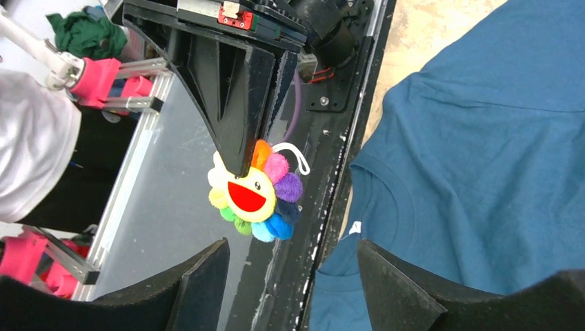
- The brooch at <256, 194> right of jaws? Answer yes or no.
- no
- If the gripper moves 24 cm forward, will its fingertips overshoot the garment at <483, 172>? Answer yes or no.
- yes
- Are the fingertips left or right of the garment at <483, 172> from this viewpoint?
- left
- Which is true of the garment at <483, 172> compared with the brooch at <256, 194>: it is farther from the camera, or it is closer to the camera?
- farther
